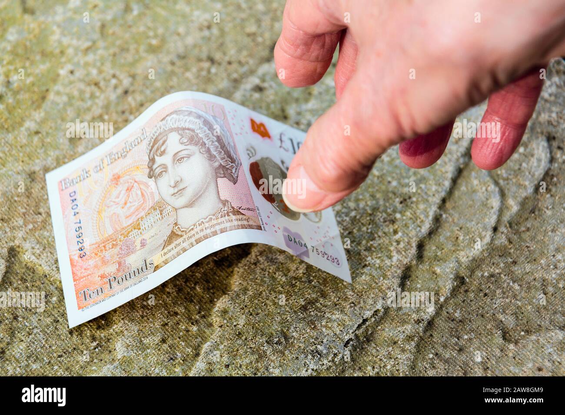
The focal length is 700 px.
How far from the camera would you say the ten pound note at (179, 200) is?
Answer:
It's about 29.0 centimetres away.
